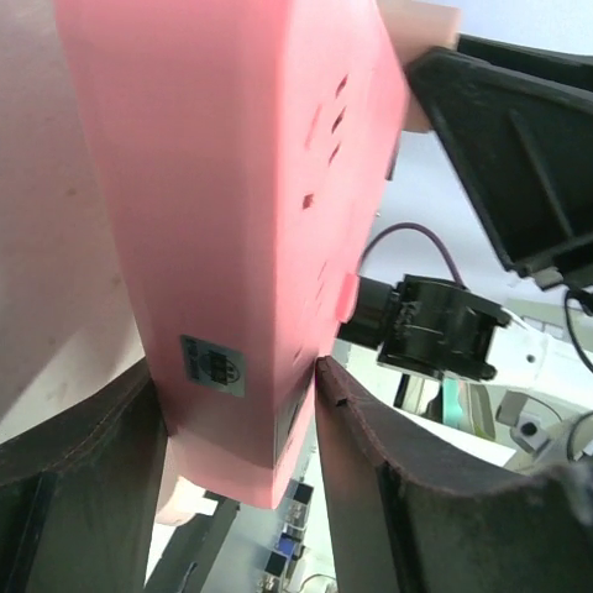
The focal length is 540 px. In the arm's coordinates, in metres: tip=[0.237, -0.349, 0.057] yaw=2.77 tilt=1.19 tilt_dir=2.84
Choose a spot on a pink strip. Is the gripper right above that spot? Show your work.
Pink strip: pixel (234, 222)
Spot straight below the gripper: (95, 315)
Offset right in the picture ~ -0.027 m (as if seen from straight overhead; perspective puts the point's pixel right of the landing spot)
Offset up in the picture ~ 0.072 m
Picture right, in the arm's axes = (cos(yaw), sin(yaw)) = (cos(2.77), sin(2.77)) = (-0.932, 0.363)
Picture up, in the arm's axes = (-sin(yaw), cos(yaw)) = (-0.363, -0.932)
Move = offset right * picture right + offset up * picture up = -0.027 * (-0.932, 0.363) + 0.072 * (-0.363, -0.932) = (-0.001, -0.077) m
New position = tip + move = (0.237, -0.349) + (-0.001, -0.077) = (0.236, -0.426) m
Length of the move = sqrt((-0.001)**2 + (-0.077)**2) = 0.077 m
Lined up (within 0.02 m)? 0.077 >= 0.02, so no
